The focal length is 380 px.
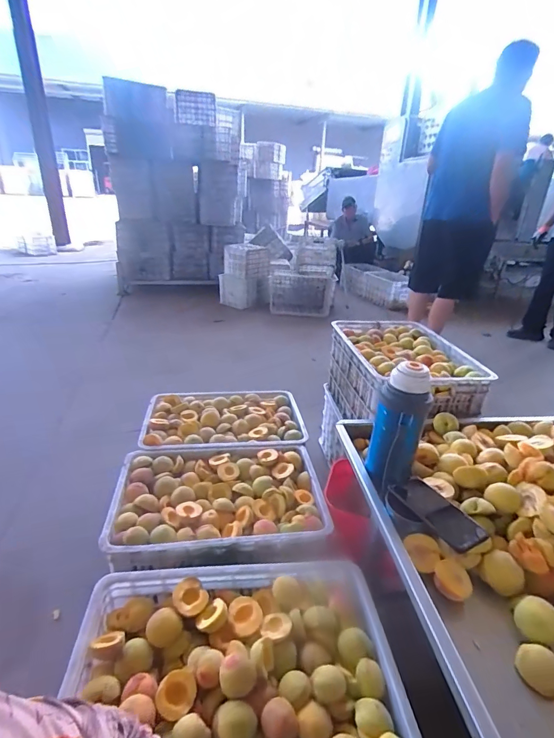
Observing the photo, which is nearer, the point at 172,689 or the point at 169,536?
the point at 172,689

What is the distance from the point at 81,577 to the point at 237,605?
72.3 cm

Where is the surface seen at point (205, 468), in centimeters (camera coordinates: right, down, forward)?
(-20.5, 28.9, 107.9)

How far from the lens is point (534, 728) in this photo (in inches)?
18.34

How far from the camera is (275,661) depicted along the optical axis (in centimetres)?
65.3

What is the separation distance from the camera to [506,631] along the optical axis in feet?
1.83

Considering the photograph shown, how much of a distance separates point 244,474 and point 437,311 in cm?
215.4

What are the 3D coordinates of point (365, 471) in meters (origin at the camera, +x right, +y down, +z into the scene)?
(0.193, 0.226, 0.825)

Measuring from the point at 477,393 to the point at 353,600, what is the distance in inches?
26.20

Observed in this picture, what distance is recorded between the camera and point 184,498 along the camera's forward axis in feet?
3.21

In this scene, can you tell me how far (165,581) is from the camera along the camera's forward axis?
745 millimetres

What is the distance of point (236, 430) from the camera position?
50.60 inches

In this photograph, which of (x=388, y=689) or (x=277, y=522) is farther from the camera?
(x=277, y=522)

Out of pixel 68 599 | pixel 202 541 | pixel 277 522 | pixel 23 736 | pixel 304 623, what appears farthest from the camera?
pixel 68 599

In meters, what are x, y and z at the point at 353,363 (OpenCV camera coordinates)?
(0.249, -0.014, 1.248)

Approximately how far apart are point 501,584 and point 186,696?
54.1 centimetres

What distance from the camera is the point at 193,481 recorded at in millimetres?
1036

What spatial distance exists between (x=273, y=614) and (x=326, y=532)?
0.736 ft

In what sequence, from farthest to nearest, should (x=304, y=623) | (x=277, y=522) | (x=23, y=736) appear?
(x=277, y=522), (x=304, y=623), (x=23, y=736)

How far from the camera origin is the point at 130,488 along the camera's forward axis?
0.99 metres

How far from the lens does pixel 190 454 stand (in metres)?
1.12

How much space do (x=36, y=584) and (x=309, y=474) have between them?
2.931ft
